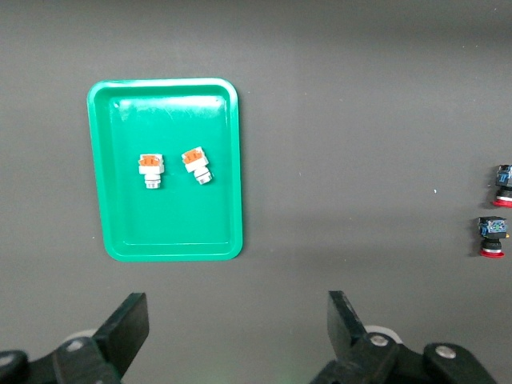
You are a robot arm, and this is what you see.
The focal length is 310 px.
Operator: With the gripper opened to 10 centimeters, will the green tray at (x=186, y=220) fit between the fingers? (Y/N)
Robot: N.
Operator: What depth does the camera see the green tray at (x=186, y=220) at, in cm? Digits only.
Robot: 60.5
